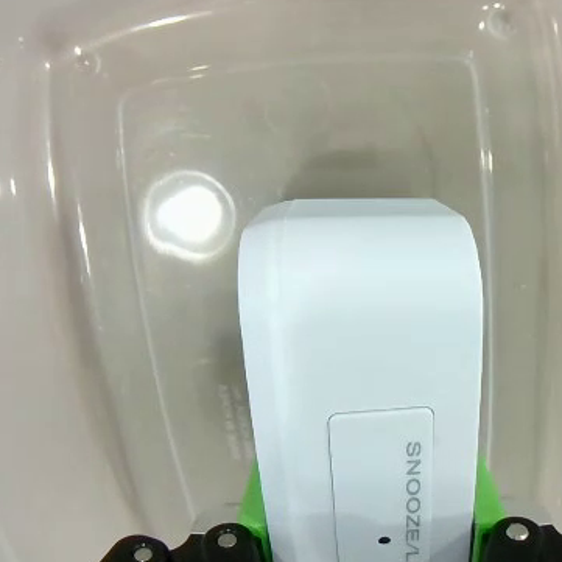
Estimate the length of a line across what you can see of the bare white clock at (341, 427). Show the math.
Physical size ≈ 4.6 cm
Endpoints: (254, 429), (477, 424)
Apparent size = √((477 - 254)² + (429 - 424)²) = 223 px
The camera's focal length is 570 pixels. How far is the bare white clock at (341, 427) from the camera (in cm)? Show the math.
Depth = focal length × physical size / apparent size = 570 × 4.6 / 223 = 11.8 cm
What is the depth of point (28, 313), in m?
0.178
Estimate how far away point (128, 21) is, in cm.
15.1
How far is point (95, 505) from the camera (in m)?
0.205
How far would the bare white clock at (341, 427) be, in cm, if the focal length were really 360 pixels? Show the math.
Depth = focal length × physical size / apparent size = 360 × 4.6 / 223 = 7.4 cm
